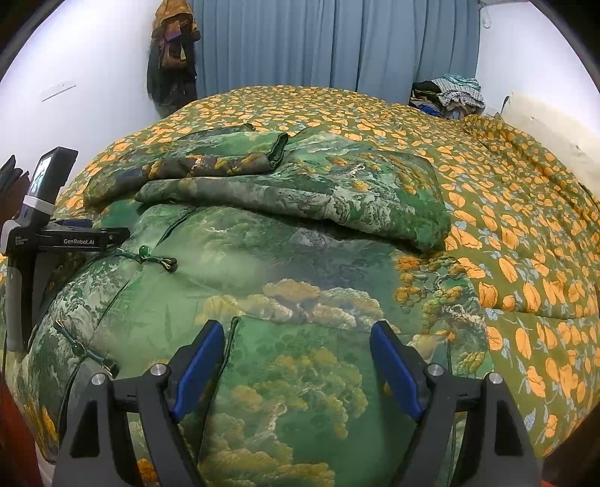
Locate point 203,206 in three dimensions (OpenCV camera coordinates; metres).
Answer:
(-0.095, -0.054, 0.217)

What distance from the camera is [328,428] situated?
0.088 meters

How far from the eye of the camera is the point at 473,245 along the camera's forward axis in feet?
0.780

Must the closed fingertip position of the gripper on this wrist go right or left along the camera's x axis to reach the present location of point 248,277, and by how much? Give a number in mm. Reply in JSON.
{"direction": "left", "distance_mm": 34}

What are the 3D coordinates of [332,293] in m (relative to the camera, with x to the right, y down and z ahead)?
(0.023, 0.022, 0.147)

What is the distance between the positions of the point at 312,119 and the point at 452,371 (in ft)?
2.331

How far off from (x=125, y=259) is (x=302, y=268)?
0.150 meters

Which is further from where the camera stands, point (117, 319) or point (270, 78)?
point (270, 78)

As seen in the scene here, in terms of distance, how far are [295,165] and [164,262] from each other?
181mm

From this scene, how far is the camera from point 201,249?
6.68 inches

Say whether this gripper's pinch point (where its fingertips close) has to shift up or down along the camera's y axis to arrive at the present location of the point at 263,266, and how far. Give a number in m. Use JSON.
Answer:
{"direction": "up", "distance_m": 0.031}

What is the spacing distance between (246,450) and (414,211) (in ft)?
0.737

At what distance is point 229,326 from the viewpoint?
0.123 m

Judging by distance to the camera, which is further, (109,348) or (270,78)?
(270,78)

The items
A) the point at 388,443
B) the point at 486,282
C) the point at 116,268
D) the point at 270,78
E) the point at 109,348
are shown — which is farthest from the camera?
the point at 270,78

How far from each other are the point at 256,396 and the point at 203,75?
113.38 inches

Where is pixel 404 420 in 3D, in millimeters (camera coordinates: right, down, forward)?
(56, 84, 88)

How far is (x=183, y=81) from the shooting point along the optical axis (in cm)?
155.6

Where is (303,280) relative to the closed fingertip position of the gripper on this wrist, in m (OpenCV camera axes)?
(0.003, -0.022, 0.026)

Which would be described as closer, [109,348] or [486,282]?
[109,348]

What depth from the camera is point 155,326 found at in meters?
0.118

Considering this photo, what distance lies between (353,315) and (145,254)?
0.540ft

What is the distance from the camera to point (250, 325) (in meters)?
0.124

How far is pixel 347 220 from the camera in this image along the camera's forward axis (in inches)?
7.57

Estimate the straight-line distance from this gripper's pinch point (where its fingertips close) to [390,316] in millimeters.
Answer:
59

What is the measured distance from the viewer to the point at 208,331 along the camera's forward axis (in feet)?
0.325

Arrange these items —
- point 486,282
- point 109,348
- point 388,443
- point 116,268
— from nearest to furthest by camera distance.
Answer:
point 388,443 < point 109,348 < point 116,268 < point 486,282
